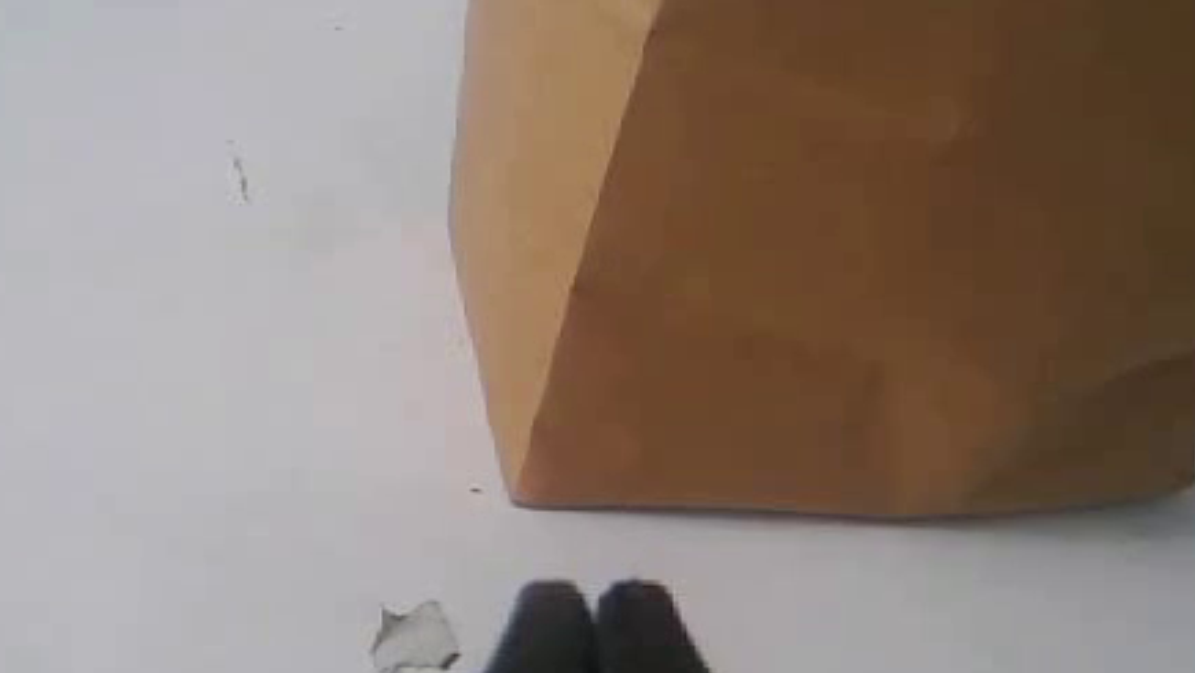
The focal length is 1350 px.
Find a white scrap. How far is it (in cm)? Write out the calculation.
Location: (416, 644)
Opposite edges: (371, 649), (454, 630)
Span in pixels = √((454 − 371)² + (649 − 630)²) = 85 px
Real span ≈ 2.0 cm
Distance from the camera = focal length × real span ÷ span in pixels = 1350 × 2.0 ÷ 85 = 31.8 cm
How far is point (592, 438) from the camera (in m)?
0.34
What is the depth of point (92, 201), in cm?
43.6
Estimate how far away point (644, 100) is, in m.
0.27
